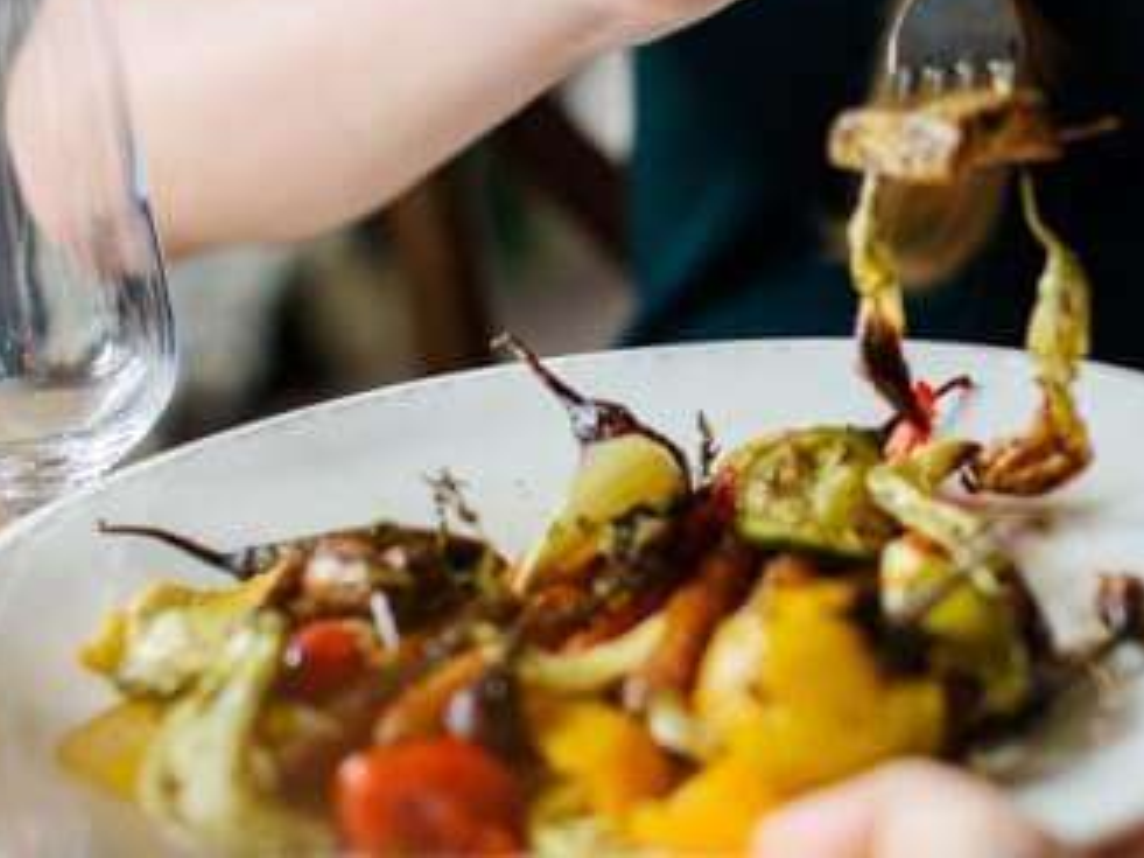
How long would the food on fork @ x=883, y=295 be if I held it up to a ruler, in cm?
10.4 cm
